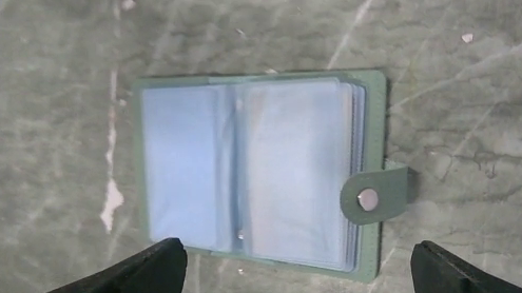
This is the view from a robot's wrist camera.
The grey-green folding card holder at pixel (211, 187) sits 10.7 centimeters from the gripper's fingertips.
